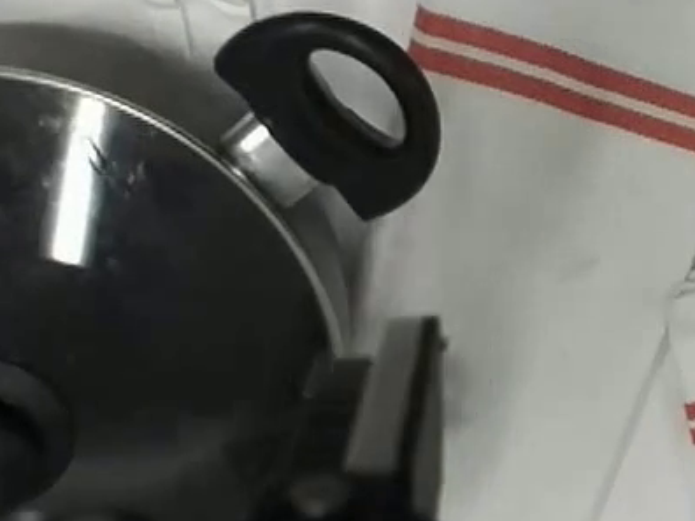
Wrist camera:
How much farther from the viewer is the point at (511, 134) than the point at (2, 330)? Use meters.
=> About 0.085 metres further away.
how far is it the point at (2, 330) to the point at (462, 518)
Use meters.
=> They're about 0.258 metres apart.
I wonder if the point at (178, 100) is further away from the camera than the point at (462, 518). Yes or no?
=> No
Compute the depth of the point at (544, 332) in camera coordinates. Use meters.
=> 0.587 metres or so.
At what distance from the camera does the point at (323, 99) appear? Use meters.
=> It's 0.442 metres away.
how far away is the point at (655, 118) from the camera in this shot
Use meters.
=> Approximately 0.544 metres.
